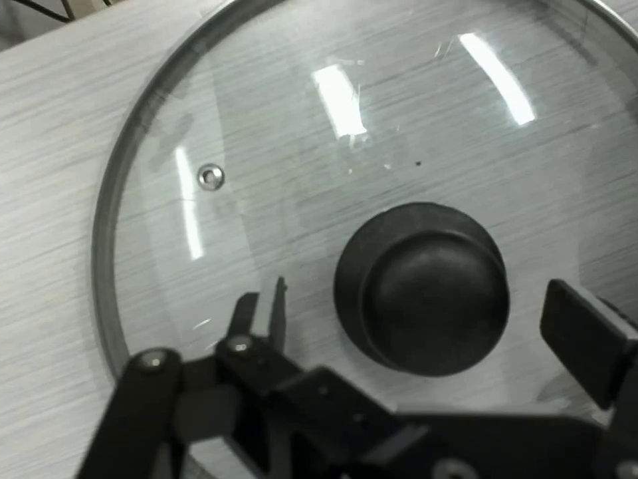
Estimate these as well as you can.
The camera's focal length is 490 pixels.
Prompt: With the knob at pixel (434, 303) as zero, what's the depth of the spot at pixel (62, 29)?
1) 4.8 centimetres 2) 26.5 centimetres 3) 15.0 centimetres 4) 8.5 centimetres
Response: 1)

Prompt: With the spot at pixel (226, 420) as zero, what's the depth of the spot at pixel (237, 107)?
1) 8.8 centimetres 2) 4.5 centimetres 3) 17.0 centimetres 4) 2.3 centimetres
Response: 1)

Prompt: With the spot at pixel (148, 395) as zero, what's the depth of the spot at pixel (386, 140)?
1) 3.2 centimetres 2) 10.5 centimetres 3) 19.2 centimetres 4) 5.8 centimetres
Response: 2)

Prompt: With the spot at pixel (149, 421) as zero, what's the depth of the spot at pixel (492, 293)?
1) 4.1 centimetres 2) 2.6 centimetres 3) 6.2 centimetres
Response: 3)

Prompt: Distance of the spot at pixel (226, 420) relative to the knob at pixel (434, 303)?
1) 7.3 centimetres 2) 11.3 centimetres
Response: 1)

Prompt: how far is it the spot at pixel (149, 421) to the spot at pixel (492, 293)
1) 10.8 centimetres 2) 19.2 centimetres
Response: 1)

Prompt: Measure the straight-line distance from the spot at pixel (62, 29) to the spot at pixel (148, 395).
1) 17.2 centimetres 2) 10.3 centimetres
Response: 1)

